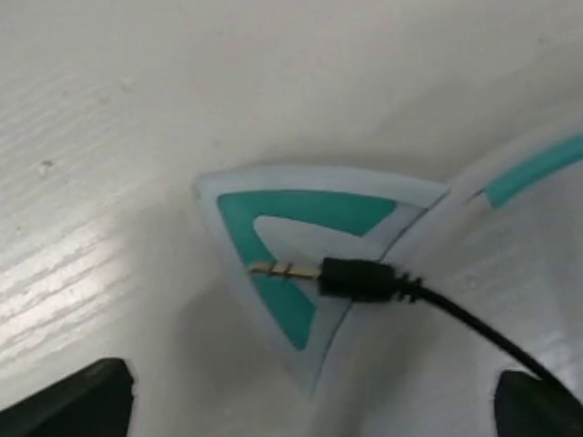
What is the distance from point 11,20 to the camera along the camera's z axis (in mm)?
168

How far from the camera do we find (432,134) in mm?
170

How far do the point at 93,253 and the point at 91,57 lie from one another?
0.148 feet

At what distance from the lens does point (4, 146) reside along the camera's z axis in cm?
16.9

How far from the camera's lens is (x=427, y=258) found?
0.538 feet

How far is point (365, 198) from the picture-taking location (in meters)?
0.169

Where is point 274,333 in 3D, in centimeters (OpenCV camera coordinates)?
(-0.4, 2.8, 17.1)

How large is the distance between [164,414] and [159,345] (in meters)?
0.018

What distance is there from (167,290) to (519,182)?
3.41 inches

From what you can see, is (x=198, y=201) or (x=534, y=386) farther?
(x=198, y=201)

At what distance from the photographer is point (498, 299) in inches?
6.75

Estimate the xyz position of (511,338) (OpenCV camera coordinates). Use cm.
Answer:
(5.6, 3.0, 17.2)

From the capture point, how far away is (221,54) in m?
0.169

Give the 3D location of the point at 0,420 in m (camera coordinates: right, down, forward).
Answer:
(-0.045, 0.032, 0.109)

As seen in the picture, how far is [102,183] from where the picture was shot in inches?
6.67

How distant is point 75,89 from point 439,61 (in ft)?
0.280

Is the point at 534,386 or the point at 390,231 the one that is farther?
the point at 390,231

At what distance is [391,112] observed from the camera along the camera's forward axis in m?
0.170

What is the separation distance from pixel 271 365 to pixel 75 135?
0.071m

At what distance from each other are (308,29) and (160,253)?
6.3cm

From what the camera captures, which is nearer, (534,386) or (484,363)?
(534,386)
